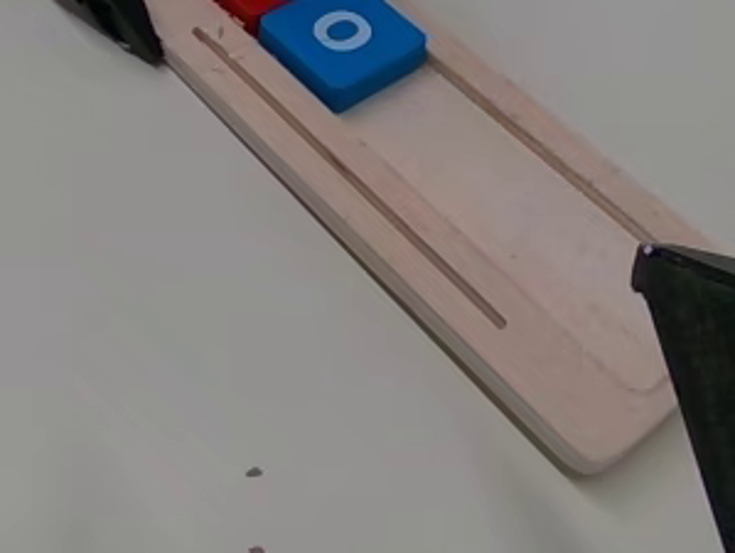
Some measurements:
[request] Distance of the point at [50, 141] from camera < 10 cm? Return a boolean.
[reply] False
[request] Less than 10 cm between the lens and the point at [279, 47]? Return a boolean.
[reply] False
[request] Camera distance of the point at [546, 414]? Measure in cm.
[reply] Roughly 19.8 cm
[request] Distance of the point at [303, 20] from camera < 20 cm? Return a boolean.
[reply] False
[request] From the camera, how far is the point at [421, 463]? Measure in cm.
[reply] Roughly 19.2 cm
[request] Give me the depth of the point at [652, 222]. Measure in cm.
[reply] Roughly 22.5 cm
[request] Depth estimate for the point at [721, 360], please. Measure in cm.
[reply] Roughly 9.5 cm
